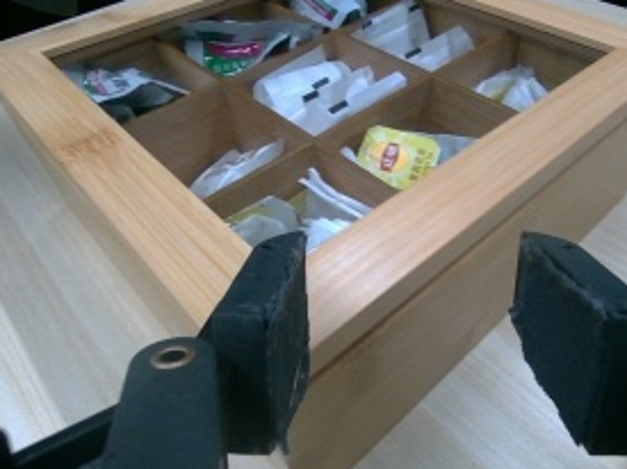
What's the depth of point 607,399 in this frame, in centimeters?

6.6 cm

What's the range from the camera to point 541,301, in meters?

0.081 m

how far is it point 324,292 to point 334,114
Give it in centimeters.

10.4 cm

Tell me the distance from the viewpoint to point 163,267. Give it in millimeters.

136 mm

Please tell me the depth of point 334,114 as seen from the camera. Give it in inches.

8.1 in

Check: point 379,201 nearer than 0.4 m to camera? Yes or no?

Yes

